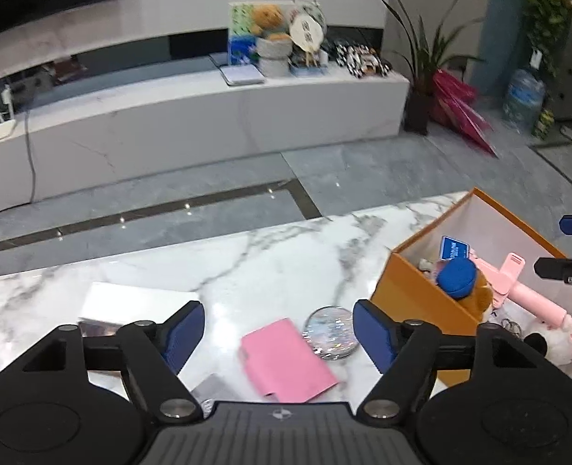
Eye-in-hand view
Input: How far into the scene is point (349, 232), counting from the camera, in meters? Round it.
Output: 0.5
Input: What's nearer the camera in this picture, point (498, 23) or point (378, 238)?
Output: point (378, 238)
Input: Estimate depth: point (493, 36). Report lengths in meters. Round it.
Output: 1.7
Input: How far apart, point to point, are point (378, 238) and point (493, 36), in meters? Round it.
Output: 2.1
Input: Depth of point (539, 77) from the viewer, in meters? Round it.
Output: 1.7
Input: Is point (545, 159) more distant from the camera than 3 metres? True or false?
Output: false
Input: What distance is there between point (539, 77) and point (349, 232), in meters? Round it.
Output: 2.2
